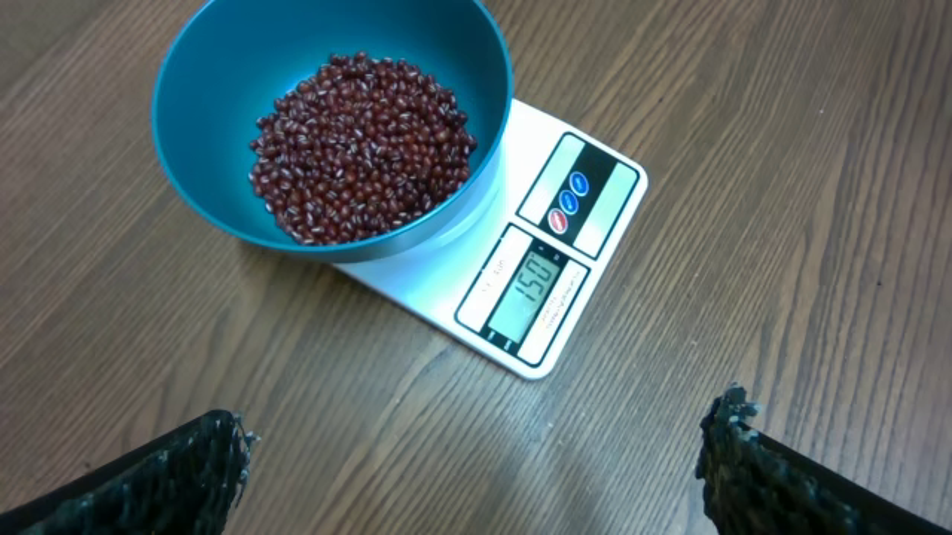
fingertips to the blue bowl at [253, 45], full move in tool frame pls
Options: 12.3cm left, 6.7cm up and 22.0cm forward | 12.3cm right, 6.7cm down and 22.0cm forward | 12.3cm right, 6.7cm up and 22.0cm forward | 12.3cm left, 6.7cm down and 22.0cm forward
12.3cm left, 6.7cm up and 22.0cm forward
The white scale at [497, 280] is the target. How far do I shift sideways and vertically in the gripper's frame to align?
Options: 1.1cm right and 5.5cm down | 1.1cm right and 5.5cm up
1.1cm right and 5.5cm down
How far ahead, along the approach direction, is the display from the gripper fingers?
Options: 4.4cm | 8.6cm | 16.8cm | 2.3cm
16.8cm
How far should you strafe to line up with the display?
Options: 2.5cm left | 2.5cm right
2.5cm right
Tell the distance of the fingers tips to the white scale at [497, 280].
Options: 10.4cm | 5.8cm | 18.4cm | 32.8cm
18.4cm
